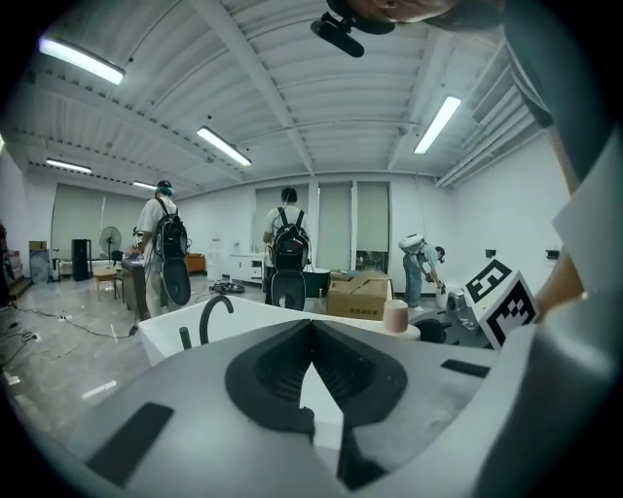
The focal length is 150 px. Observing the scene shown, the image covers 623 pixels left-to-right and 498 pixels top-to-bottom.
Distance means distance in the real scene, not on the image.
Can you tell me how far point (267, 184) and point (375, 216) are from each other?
291.6 centimetres

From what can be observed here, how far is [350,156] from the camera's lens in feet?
9.093

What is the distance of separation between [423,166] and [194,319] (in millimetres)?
4602

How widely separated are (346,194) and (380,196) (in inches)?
32.77

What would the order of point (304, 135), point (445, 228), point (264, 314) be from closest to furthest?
point (264, 314), point (304, 135), point (445, 228)

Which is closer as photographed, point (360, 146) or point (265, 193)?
point (360, 146)

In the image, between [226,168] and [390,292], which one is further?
[226,168]

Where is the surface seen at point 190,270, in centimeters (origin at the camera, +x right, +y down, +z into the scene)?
(-363.4, 62.2, 377.0)

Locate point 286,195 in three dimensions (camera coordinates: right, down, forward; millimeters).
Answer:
(-235, -577, 1462)

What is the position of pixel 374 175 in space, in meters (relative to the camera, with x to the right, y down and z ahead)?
(1.558, -1.809, 3.153)

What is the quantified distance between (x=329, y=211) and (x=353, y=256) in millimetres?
1239

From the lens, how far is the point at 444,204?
107.74 inches

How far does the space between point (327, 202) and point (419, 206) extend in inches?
87.04

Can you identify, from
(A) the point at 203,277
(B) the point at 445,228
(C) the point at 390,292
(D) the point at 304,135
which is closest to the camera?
(C) the point at 390,292

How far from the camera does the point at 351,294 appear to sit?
5.939ft

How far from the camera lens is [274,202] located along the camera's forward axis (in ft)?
12.351

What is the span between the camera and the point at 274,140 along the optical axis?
2.318 metres

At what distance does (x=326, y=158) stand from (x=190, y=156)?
10.052 ft

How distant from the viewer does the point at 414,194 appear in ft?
9.617

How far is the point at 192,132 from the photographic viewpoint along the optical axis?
1741mm

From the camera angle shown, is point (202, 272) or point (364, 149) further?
point (202, 272)

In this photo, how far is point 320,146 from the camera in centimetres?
250.3

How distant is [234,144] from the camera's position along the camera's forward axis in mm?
2247
